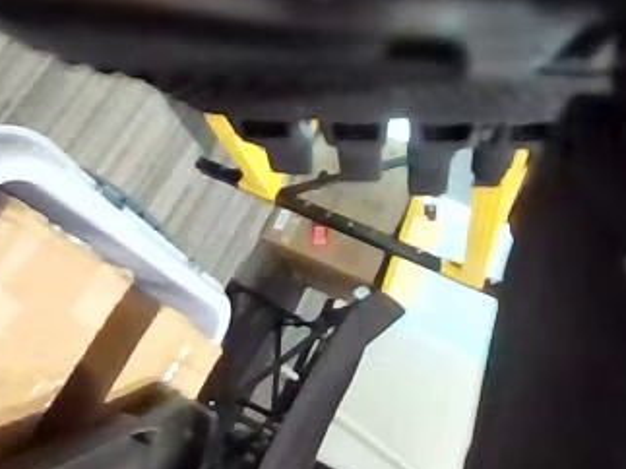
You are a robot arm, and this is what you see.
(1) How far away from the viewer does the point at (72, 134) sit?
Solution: 119cm
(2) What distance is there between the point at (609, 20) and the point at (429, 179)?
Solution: 7cm
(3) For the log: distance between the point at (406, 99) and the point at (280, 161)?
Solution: 4cm
